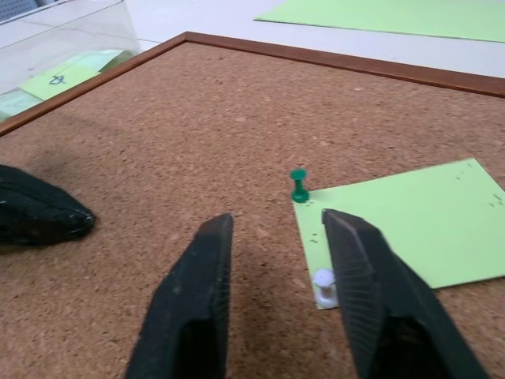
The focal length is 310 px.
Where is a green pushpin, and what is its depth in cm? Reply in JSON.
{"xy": [301, 193], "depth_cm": 13.0}
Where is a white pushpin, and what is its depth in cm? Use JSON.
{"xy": [323, 279], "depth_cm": 9.6}
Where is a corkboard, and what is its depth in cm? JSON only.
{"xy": [197, 136], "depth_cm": 17.7}
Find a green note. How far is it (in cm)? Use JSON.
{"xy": [454, 19], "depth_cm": 28.0}
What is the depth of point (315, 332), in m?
0.094
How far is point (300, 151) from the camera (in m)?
0.155
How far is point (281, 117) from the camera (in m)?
0.180
